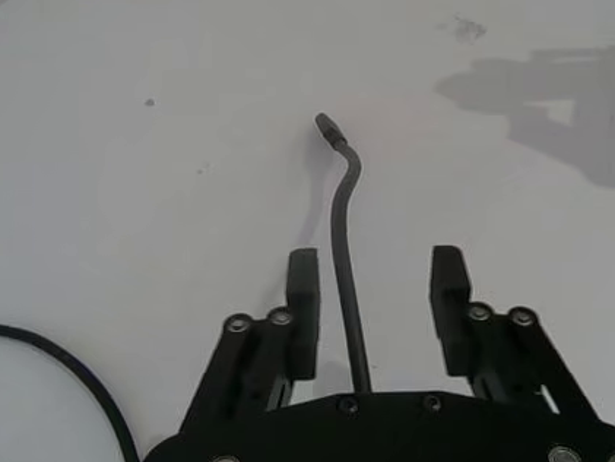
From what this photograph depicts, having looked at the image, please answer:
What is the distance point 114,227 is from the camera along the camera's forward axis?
0.909ft

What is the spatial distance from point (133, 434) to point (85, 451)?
0.017m

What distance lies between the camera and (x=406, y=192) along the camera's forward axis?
0.282m

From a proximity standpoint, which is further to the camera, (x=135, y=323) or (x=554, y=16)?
(x=554, y=16)

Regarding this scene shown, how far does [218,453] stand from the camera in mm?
103

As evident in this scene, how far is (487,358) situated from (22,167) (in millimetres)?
263

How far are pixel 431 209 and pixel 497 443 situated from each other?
182mm

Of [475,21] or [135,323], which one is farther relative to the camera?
[475,21]

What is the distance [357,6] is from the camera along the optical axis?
397mm

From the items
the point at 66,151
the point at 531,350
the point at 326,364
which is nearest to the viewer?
the point at 531,350

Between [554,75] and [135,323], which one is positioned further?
[554,75]

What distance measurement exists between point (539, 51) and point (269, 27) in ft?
0.570

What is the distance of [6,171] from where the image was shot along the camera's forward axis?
30.5 centimetres

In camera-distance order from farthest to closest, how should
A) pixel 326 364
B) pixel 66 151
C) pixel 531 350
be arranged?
pixel 66 151 > pixel 326 364 > pixel 531 350

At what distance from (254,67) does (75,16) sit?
0.136 meters

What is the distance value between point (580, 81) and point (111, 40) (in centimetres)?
28.8

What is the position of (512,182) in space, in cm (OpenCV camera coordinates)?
(10.2, -2.4, 27.9)

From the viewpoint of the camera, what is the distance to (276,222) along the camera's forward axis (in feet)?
0.900

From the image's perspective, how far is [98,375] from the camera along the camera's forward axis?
229 mm

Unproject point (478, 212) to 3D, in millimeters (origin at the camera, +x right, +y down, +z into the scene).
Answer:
(82, -9, 270)

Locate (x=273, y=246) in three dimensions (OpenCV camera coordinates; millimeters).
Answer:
(-15, 7, 265)

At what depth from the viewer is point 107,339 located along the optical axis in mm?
239

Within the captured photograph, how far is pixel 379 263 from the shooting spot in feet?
0.840
